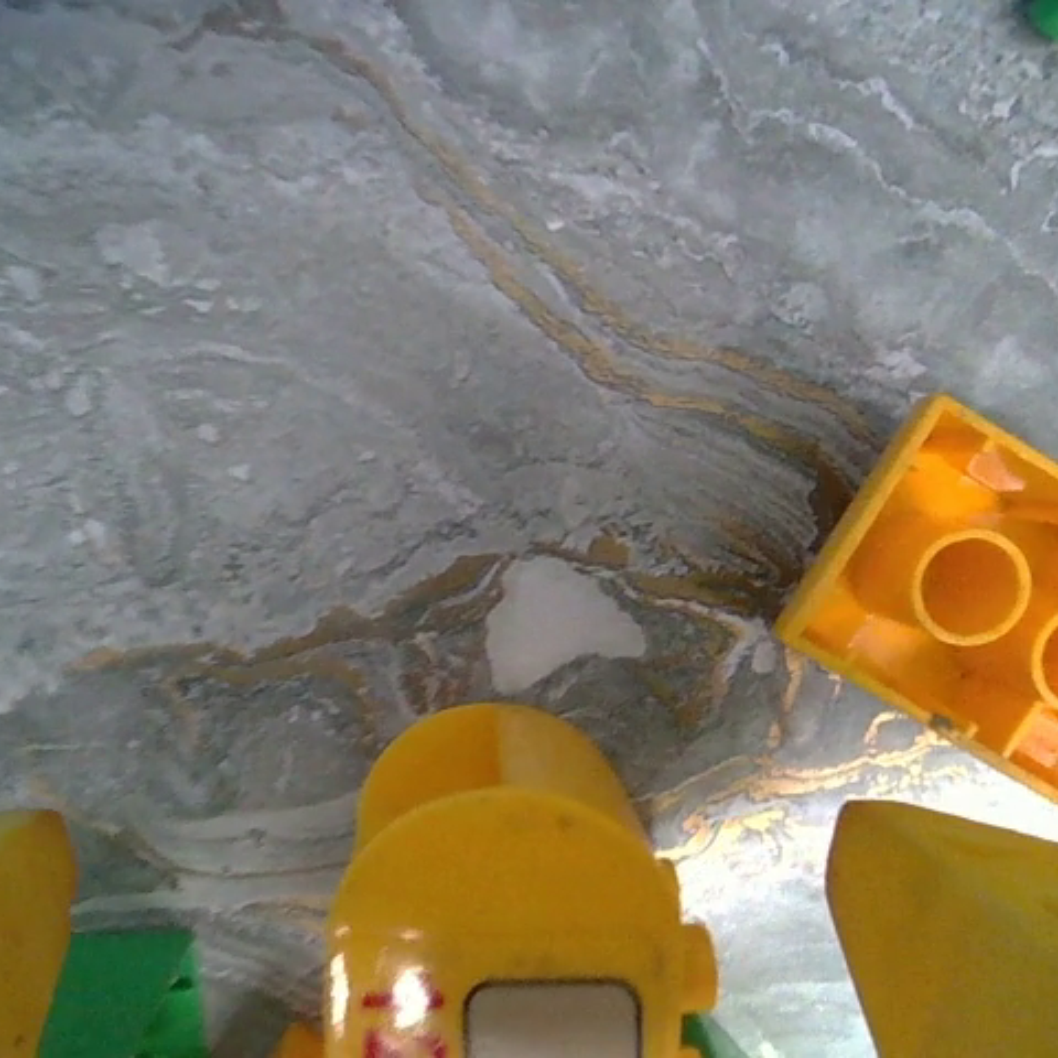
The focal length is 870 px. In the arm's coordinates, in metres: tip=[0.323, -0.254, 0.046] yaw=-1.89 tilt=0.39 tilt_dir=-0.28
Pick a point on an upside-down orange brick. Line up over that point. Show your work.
Upside-down orange brick: pixel (979, 613)
Going straight down, the gripper lands at: (446, 855)
Error right in the picture ≈ 0.060 m
Error up in the picture ≈ 0.025 m
Picture right, in the arm's axes = (cos(yaw), sin(yaw)) = (cos(-1.89), sin(-1.89)) = (-0.314, -0.949)
Picture up, in the arm's axes = (-sin(yaw), cos(yaw)) = (0.949, -0.314)
Move = error right × picture right + error up × picture up = 0.060 × (-0.314, -0.949) + 0.025 × (0.949, -0.314) = (0.005, -0.065) m
Goal = tip + move = (0.323, -0.254) + (0.005, -0.065) = (0.328, -0.319) m
Length of the move = √(0.005² + (-0.065)²) = 0.065 m
Lined up already (within 0.02 m)? 0.065 ≥ 0.02, so no
